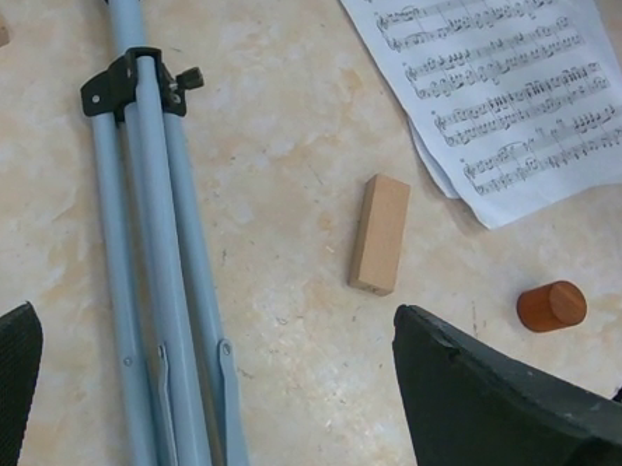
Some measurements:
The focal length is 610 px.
The grey-blue tripod legs at pixel [153, 216] sits thirty centimetres from the camera.
The direct distance between the surface at [35, 151] and the grey-blue tripod legs at pixel [153, 216] works out to ten centimetres.
Of the surface at [472, 153] and the surface at [526, 419], the one with the larger depth is the surface at [472, 153].
From the viewpoint of this photo, the surface at [35, 151] is thirty-four centimetres away.
